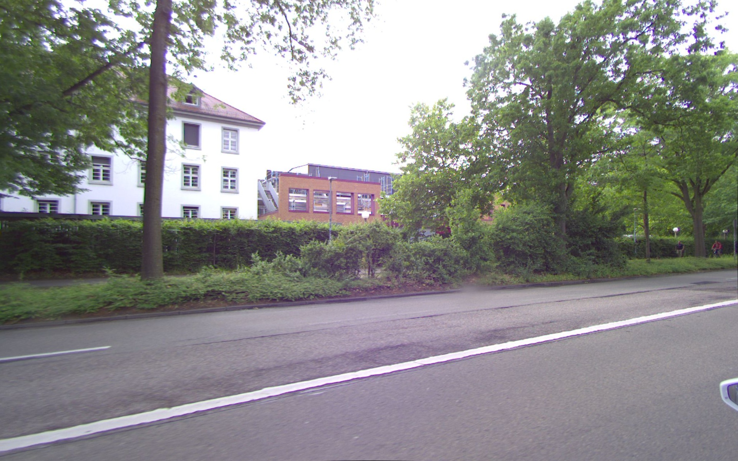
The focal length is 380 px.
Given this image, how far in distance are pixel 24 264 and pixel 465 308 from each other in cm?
1624

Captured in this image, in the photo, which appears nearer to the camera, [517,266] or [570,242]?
[517,266]

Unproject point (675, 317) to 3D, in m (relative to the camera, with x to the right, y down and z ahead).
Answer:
(5.68, 1.51, 7.06)

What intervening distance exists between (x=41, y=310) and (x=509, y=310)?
31.1 ft

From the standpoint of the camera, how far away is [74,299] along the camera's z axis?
8.00 m

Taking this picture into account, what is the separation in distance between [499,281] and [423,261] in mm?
2964

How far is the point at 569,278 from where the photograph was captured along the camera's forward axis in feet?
52.9

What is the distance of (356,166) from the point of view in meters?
60.3

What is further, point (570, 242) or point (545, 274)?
point (570, 242)

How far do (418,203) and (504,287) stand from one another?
1305 centimetres

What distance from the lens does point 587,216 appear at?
1865cm

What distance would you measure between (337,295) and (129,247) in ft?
40.9

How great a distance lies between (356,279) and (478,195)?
15987 millimetres

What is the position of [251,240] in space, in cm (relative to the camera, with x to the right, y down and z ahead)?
(-643, 37, 2031)

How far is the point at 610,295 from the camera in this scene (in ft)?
33.6

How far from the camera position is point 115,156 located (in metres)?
27.9

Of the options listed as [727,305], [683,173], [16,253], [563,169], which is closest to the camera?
[727,305]

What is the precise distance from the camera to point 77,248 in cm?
1513

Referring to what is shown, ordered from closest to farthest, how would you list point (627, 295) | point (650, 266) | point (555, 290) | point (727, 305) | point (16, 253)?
point (727, 305) < point (627, 295) < point (555, 290) < point (16, 253) < point (650, 266)

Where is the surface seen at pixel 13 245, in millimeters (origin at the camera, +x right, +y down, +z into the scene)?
(-14000, 461, 14789)

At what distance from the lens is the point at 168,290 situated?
352 inches

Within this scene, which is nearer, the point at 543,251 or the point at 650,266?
the point at 543,251

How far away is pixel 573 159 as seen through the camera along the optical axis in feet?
58.2
